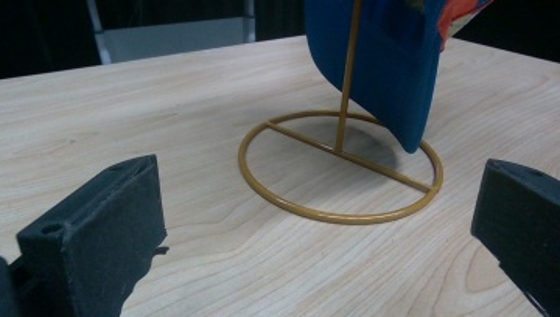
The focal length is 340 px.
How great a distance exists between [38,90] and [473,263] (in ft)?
1.450

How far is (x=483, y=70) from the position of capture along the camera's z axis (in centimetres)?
47.7

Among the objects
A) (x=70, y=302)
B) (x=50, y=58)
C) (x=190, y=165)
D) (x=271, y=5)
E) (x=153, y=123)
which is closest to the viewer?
(x=70, y=302)

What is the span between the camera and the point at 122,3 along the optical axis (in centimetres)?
167.5

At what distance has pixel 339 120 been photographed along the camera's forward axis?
0.835 feet

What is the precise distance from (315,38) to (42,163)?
0.761 feet

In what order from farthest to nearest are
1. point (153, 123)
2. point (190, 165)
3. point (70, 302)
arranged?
point (153, 123)
point (190, 165)
point (70, 302)

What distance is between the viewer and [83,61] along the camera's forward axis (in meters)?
1.594

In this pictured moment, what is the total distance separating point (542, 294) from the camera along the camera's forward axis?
0.068m

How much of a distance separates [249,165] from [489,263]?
16.6 cm

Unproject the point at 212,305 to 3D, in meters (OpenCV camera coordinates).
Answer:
(-0.032, 0.069, 0.157)

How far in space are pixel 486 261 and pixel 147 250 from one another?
0.180 meters

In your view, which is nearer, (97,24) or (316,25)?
(316,25)

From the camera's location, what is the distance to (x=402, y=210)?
21.4cm

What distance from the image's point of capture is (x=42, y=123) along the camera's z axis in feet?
1.016

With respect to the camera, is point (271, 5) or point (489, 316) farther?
point (271, 5)

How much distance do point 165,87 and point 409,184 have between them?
28.8 cm

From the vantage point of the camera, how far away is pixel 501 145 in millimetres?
296

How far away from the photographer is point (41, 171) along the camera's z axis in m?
0.246

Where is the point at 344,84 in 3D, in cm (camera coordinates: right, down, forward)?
(4.6, -5.3, 24.0)

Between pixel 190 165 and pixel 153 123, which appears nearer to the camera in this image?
pixel 190 165

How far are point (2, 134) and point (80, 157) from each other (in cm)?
9.1

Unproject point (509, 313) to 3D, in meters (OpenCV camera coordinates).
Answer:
(0.109, 0.074, 0.157)
